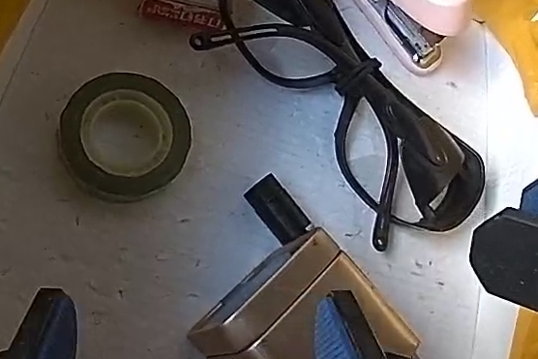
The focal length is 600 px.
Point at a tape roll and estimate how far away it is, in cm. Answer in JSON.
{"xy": [126, 135], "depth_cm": 21.1}
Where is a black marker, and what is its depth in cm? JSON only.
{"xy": [273, 204], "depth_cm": 21.0}
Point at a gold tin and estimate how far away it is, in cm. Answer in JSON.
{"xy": [273, 345], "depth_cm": 15.5}
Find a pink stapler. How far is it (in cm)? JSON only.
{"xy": [411, 5], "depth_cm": 24.0}
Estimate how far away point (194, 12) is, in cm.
23.0
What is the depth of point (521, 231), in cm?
11.0
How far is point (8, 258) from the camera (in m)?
0.190
